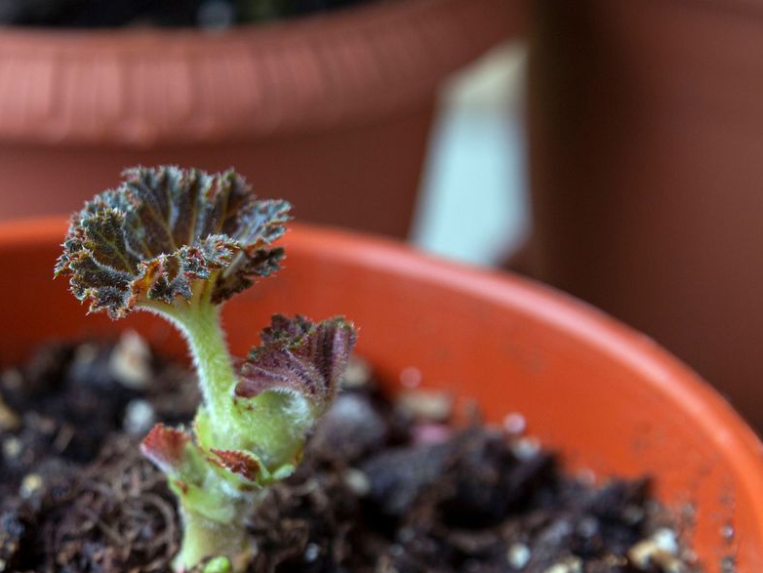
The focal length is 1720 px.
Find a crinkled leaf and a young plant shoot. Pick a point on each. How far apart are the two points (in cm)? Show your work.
Crinkled leaf: pixel (170, 239), depth ≈ 17.0 cm
Young plant shoot: pixel (189, 290), depth ≈ 16.1 cm
Offset in the image plane ≈ 0.6 cm
Depth offset = 17.0 - 16.1 = 0.9 cm
Straight-line distance = √(offset in the image plane² + depth offset²) = √(0.6² + 0.9²) = 1.1 cm
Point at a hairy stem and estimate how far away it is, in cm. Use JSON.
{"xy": [212, 543], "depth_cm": 17.8}
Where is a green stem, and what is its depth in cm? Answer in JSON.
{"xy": [208, 358], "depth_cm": 16.9}
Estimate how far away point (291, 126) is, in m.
0.242
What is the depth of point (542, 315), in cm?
20.8
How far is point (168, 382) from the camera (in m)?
0.228
